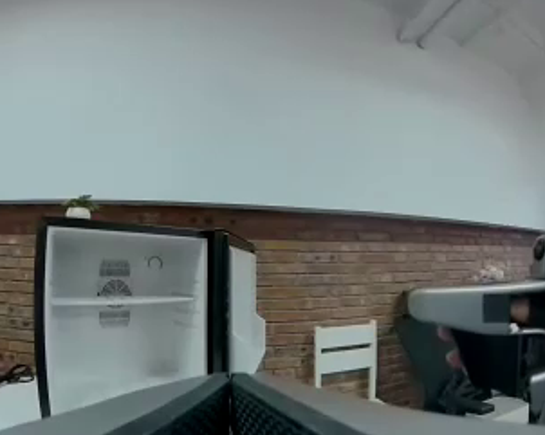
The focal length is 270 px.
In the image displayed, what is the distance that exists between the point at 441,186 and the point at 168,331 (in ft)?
5.669

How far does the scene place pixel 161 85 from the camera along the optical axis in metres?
1.208

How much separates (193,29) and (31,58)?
905 mm

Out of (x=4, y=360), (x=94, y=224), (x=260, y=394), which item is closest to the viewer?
(x=260, y=394)

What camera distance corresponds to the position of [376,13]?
187.4 centimetres

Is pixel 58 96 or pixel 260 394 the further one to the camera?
pixel 58 96

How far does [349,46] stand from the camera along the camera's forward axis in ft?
5.451

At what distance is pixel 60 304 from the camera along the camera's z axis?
1.473 feet

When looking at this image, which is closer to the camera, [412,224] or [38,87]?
[38,87]

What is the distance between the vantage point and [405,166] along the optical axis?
1560 mm

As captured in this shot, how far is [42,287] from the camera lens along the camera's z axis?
399mm

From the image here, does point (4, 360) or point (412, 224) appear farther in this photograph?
point (412, 224)

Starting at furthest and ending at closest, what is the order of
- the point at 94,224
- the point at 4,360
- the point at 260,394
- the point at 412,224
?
1. the point at 412,224
2. the point at 4,360
3. the point at 94,224
4. the point at 260,394

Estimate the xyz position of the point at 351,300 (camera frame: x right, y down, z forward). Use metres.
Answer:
(0.426, 0.435, 1.409)

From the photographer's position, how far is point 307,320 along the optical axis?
1315 mm

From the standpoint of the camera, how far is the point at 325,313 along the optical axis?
1351 millimetres

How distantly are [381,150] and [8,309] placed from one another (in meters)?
2.130

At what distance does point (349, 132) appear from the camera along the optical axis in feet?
4.851

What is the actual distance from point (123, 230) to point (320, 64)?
1.502m

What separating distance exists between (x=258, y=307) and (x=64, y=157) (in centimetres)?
115.6

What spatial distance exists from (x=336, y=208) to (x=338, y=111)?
564 mm

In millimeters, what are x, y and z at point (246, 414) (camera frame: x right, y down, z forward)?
(-8, 73, 86)

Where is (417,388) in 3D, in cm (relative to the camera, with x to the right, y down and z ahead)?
(91.7, 100.6, 140.5)
